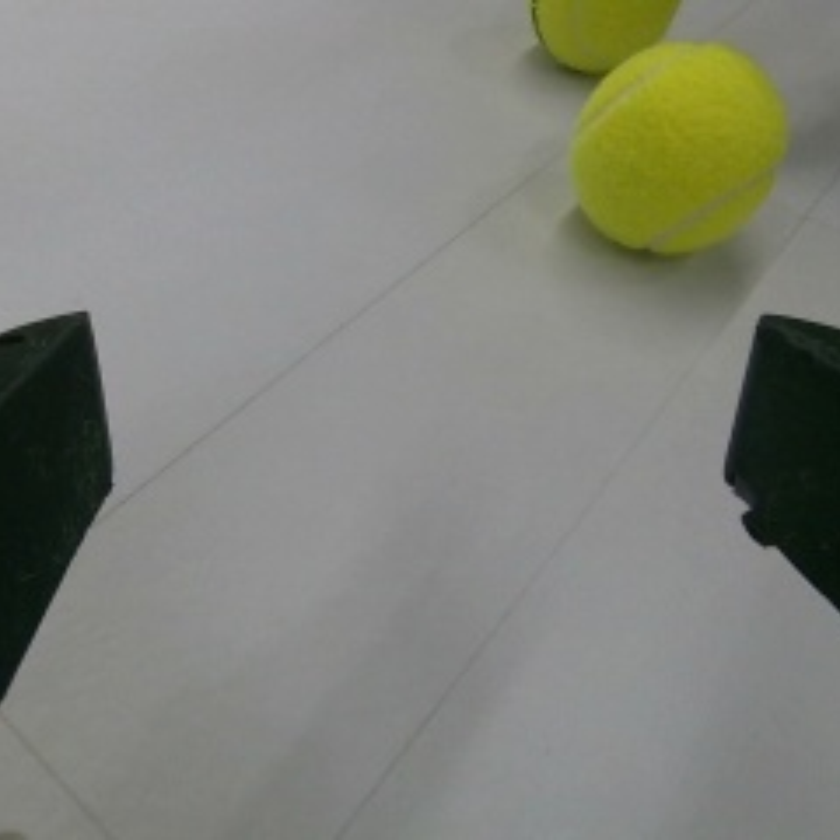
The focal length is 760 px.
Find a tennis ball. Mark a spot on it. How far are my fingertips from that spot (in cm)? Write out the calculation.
Where the fingertips would meet: pixel (403, 387), depth ≈ 10.8 cm
Tennis ball: pixel (684, 124), depth ≈ 22.4 cm
Forward = object depth - fingertip depth = 22.4 - 10.8 = 11.6 cm
Right of the fingertips ≈ 8.8 cm
Down from the fingertips ≈ -8.3 cm
Straight-line distance = √(forward² + right² + down²) = √(11.6² + 8.8² + (-8.3)²) = 16.8 cm
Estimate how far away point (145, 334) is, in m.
0.228
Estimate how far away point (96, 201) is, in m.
0.269
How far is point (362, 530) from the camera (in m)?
0.189
